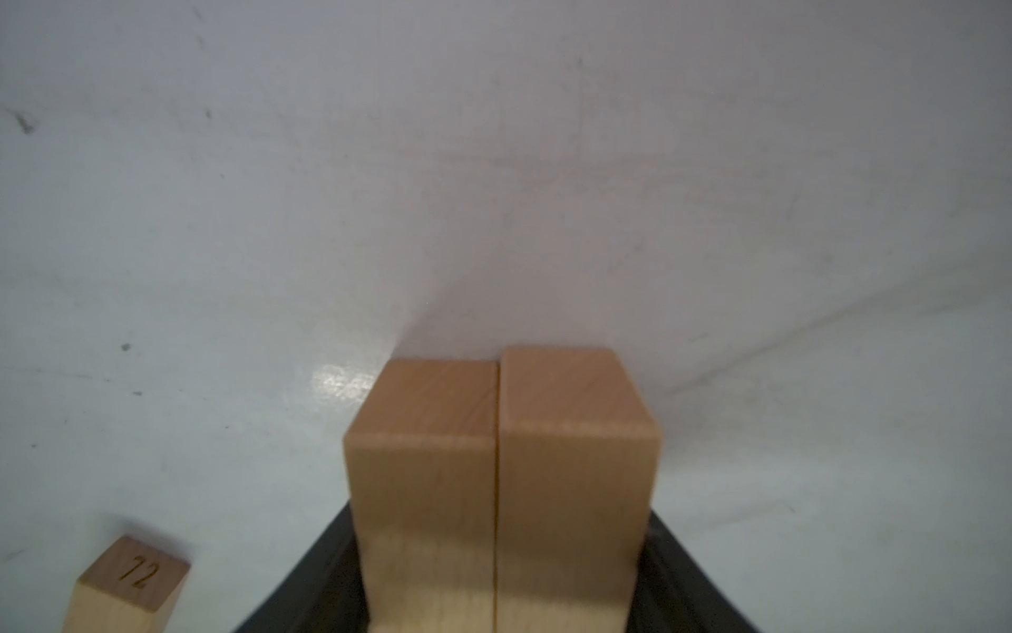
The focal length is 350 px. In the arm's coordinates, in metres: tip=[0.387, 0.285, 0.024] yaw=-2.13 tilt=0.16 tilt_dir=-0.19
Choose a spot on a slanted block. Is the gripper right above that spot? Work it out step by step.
Slanted block: pixel (124, 596)
Spot straight below the gripper: (490, 502)
Gap right in the picture ≈ -0.116 m
Gap up in the picture ≈ -0.039 m
Picture right, in the arm's axes = (cos(yaw), sin(yaw)) = (cos(-2.13), sin(-2.13)) = (-0.531, -0.848)
Picture up, in the arm's axes = (-sin(yaw), cos(yaw)) = (0.848, -0.531)
Move = gap right × picture right + gap up × picture up = -0.116 × (-0.531, -0.848) + (-0.039) × (0.848, -0.531) = (0.029, 0.119) m
New position = tip + move = (0.387, 0.285) + (0.029, 0.119) = (0.416, 0.404) m
Length of the move = √(0.029² + 0.119²) = 0.122 m
Lined up (within 0.02 m)? 0.122 ≥ 0.02, so no
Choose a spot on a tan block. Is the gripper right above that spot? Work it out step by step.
Tan block: pixel (577, 427)
Spot straight below the gripper: (490, 502)
Gap right in the picture ≈ 0.017 m
Gap up in the picture ≈ 0.037 m
Picture right, in the arm's axes = (cos(yaw), sin(yaw)) = (cos(-2.13), sin(-2.13)) = (-0.531, -0.848)
Picture up, in the arm's axes = (-sin(yaw), cos(yaw)) = (0.848, -0.531)
Move = gap right × picture right + gap up × picture up = 0.017 × (-0.531, -0.848) + 0.037 × (0.848, -0.531) = (0.022, -0.034) m
New position = tip + move = (0.387, 0.285) + (0.022, -0.034) = (0.409, 0.251) m
Length of the move = √(0.022² + (-0.034)²) = 0.040 m
Lined up (within 0.02 m)? 0.040 ≥ 0.02, so no
